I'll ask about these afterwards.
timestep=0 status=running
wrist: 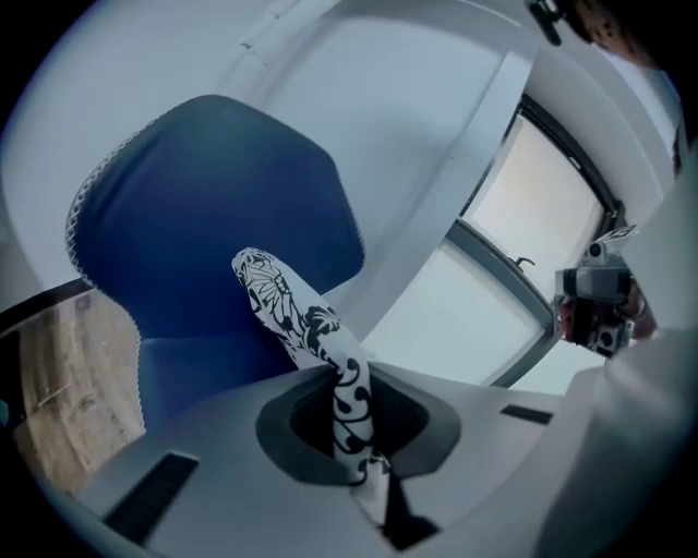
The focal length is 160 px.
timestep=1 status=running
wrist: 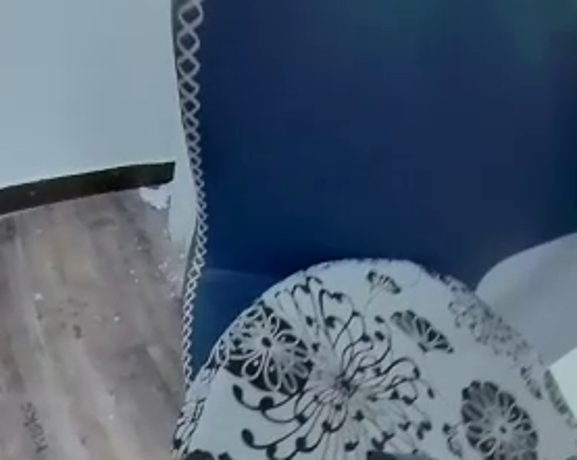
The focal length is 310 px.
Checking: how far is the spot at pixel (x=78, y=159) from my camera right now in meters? approximately 1.064 m
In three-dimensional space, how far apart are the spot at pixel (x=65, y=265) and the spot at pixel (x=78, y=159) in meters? approximately 0.395 m
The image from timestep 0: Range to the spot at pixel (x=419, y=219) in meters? approximately 0.408 m
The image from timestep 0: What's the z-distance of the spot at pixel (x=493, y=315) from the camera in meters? approximately 0.656 m
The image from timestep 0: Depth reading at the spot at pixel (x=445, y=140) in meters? approximately 0.334 m
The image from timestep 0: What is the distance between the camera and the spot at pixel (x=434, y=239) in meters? approximately 0.403 m
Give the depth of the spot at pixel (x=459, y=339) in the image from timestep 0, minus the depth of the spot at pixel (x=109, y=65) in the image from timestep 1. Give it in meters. -0.181 m
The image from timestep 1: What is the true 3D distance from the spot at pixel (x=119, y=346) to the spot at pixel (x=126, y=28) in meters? approximately 0.991 m
